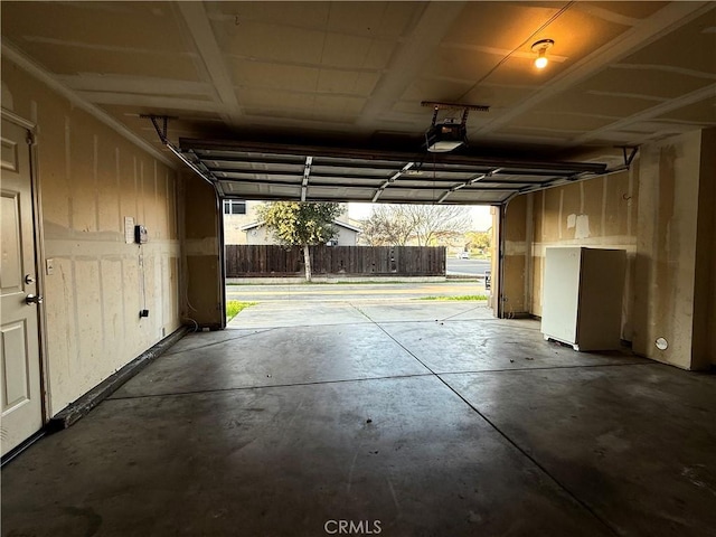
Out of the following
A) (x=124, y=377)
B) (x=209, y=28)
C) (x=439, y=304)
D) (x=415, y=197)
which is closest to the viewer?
(x=209, y=28)

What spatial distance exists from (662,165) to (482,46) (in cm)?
349

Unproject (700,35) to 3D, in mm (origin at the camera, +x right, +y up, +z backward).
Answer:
(2099, 1428, -2234)

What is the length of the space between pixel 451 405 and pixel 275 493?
176 cm

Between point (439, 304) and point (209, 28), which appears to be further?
point (439, 304)

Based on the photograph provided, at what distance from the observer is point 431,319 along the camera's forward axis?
7406mm

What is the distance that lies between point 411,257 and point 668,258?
41.6 ft

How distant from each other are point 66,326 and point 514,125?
4582 millimetres

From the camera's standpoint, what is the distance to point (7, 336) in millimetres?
2391

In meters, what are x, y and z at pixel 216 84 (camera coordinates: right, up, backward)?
(-1.12, 1.46, -2.89)

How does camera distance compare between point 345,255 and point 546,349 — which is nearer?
point 546,349

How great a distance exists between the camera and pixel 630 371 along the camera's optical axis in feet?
13.6

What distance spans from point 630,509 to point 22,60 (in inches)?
183

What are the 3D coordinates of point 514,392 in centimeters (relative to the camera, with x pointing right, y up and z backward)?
(153, -121, -357)

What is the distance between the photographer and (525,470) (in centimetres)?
229

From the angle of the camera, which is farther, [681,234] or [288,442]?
[681,234]

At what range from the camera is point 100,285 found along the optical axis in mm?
3514

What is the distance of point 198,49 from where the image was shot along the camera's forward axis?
7.86ft

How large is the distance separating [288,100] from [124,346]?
3.15 meters

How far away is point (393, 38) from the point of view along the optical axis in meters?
2.28

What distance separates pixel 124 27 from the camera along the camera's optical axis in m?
2.16

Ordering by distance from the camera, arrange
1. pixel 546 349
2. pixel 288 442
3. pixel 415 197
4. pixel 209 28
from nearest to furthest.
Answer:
pixel 209 28 → pixel 288 442 → pixel 546 349 → pixel 415 197

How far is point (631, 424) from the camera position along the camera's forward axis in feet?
9.46
